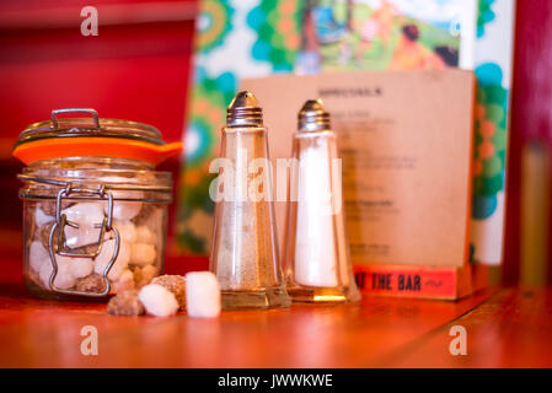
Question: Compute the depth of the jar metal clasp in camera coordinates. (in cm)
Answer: around 47.7 cm

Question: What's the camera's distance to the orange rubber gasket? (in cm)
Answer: around 48.4 cm

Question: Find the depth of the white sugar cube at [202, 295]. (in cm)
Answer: around 44.9 cm

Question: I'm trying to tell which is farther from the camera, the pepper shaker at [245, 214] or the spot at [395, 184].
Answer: the spot at [395, 184]

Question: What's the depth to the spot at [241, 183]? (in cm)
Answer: around 48.8 cm

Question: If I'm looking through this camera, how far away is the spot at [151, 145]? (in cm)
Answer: around 49.8 cm

